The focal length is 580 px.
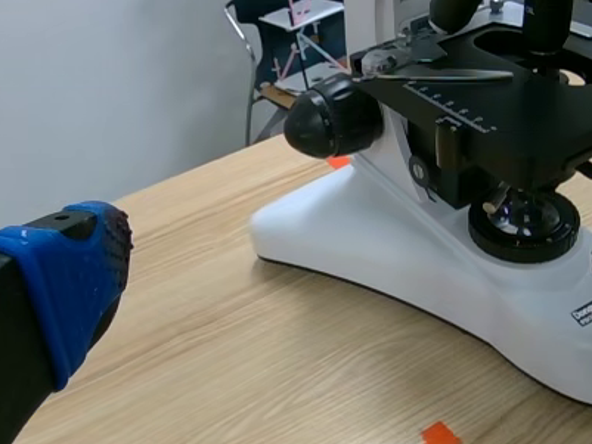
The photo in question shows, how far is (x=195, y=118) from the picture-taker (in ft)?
5.125

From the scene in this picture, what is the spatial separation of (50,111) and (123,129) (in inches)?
6.96

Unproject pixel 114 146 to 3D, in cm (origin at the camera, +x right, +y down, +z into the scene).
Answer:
(-44.1, -18.3, 143.2)

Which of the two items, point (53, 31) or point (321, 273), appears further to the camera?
point (53, 31)

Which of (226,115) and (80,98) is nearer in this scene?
(80,98)

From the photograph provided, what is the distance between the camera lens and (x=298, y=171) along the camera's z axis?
0.579m

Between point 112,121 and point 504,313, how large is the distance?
1.250 m

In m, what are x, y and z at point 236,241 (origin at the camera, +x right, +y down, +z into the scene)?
(-0.051, 0.017, 0.511)

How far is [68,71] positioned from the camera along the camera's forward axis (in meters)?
1.307

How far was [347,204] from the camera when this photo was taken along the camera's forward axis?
427 millimetres

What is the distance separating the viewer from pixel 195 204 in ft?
1.852

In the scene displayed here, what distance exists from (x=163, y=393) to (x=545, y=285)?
256 mm

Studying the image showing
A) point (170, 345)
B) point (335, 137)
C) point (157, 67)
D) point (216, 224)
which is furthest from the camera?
point (157, 67)

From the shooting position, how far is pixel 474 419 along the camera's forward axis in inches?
13.34

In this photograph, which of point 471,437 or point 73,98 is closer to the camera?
point 471,437

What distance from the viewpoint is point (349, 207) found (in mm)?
424

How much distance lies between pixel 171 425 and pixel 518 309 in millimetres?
227

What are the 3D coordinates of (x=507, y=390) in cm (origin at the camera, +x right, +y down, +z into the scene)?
(13.0, 10.4, 35.0)

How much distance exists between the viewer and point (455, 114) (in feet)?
0.837

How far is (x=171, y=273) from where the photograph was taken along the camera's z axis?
19.33 inches

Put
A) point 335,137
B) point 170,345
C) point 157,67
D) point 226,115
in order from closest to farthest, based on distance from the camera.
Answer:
point 335,137, point 170,345, point 157,67, point 226,115

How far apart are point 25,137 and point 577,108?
1273mm

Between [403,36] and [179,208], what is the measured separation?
0.308 metres
